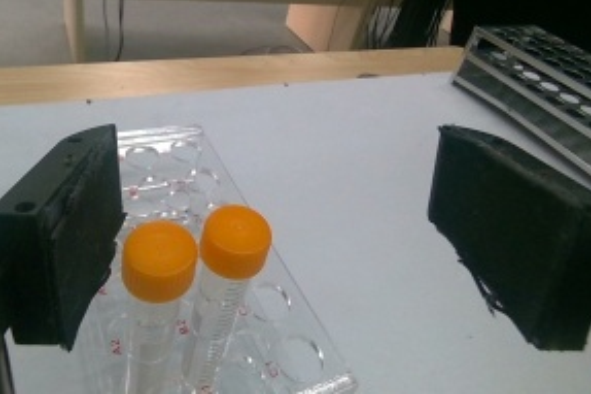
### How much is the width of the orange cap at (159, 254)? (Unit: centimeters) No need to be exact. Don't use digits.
two centimetres

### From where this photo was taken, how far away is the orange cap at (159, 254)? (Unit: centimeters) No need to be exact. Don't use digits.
twelve centimetres

